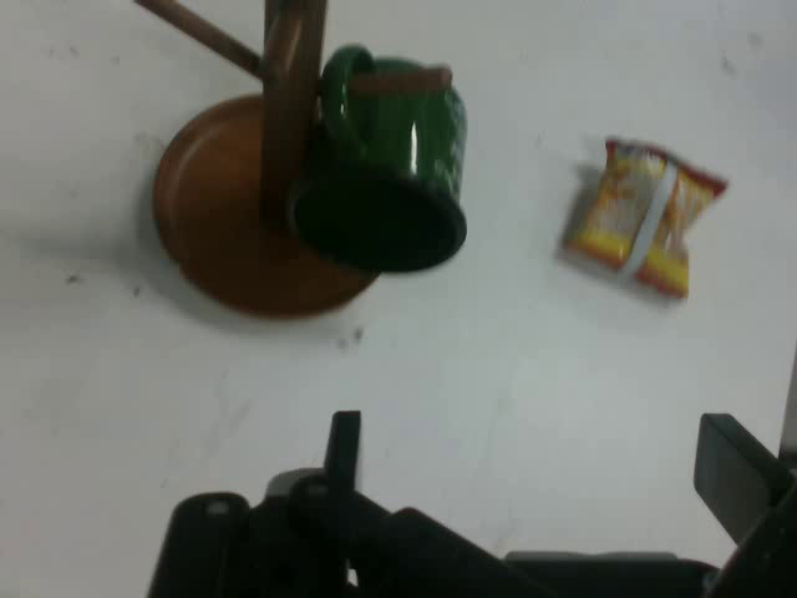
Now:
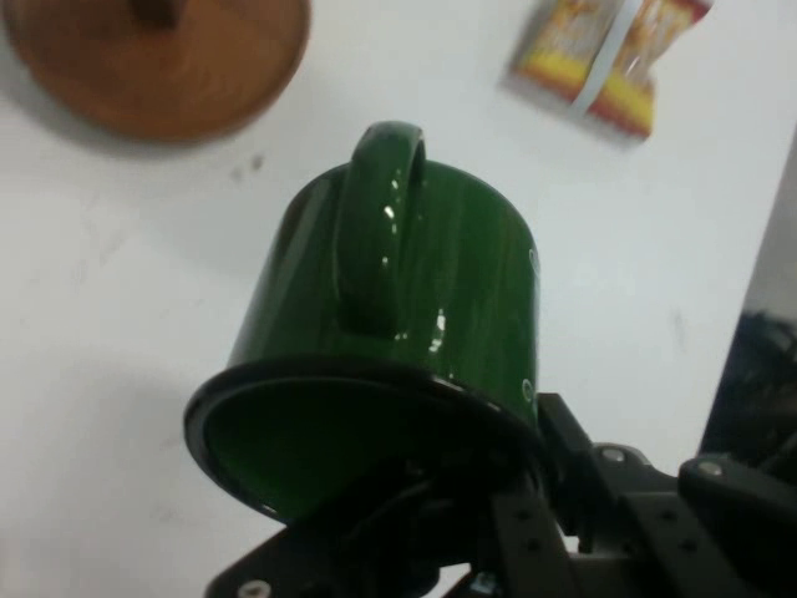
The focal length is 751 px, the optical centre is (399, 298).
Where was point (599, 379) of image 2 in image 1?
[668, 513]
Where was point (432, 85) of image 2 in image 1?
[499, 260]
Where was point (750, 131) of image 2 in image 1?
[770, 287]
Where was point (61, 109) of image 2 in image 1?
[198, 294]
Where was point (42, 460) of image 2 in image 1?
out of view
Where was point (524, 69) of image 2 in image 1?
[576, 244]
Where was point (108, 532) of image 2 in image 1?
out of view
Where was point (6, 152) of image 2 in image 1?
[153, 333]
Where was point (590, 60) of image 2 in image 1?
[633, 236]
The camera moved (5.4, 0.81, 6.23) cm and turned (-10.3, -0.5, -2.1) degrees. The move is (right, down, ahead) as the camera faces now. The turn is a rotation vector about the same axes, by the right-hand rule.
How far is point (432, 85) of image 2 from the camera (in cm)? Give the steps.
Same point in image 1: (499, 260)
Lens distortion: small
Without the rotation = (499, 260) rotated by (10.3, 0.5, 2.1) degrees = (512, 126)
Shift in x = 512 − 432 = 80 px
Pixels from centre = 512 − 399 = 113 px
Depth = (focal length × move right − pixels from centre × move ahead) ÷ shift = (751 × 5.4 − 113 × 6.23) ÷ 80 = (4055.4 − 703.99) ÷ 80 = 3351.41 ÷ 80 = 41.9 cm
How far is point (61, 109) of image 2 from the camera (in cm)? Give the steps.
Same point in image 1: (198, 294)
Lens distortion: small
Without the rotation = (198, 294) rotated by (10.3, 0.5, 2.1) degrees = (204, 150)
Shift in x = 204 − 61 = 143 px
Pixels from centre = 204 − 399 = -195 px
Depth = (focal length × move right − pixels from centre × move ahead) ÷ shift = (751 × 5.4 − (-195) × 6.23) ÷ 143 = (4055.4 − (-1214.85)) ÷ 143 = 5270.25 ÷ 143 = 36.9 cm
